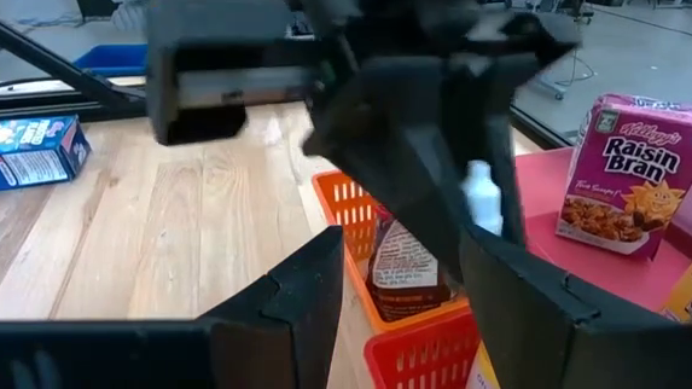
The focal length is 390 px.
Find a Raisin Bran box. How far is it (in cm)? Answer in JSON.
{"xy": [646, 137], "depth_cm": 27.2}
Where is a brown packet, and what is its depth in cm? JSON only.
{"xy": [407, 282], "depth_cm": 22.8}
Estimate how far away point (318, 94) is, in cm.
13.2
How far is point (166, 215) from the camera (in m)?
0.358
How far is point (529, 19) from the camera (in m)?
0.162
